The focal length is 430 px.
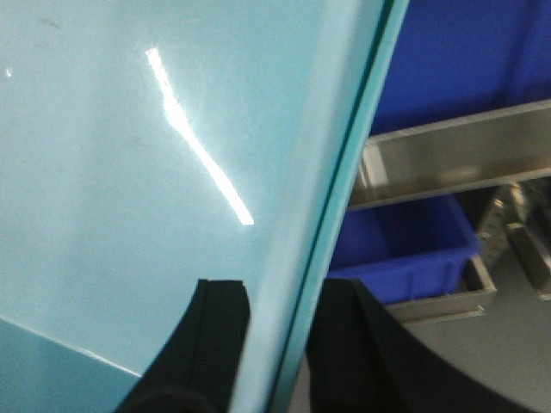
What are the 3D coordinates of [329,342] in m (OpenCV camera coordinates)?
(0.011, 0.030, 0.085)

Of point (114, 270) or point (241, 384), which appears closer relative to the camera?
point (241, 384)

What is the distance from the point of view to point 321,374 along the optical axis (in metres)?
0.078

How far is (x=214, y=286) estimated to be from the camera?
101 millimetres

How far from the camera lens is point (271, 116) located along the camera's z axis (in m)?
0.166

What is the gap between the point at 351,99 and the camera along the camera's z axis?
0.101 metres

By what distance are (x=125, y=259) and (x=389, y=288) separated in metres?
0.733

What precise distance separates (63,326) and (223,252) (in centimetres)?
10.0

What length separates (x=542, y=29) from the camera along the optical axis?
346 mm

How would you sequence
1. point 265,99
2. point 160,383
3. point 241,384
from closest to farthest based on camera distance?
1. point 160,383
2. point 241,384
3. point 265,99

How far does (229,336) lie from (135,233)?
0.394ft

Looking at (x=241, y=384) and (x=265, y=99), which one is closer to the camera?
(x=241, y=384)

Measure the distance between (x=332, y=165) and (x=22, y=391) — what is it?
0.669 ft

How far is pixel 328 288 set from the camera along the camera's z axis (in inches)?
4.02

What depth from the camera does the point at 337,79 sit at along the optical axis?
0.317 ft

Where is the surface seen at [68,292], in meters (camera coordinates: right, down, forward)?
(-0.101, 0.049, 0.210)

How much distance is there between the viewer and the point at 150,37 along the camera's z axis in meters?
0.165
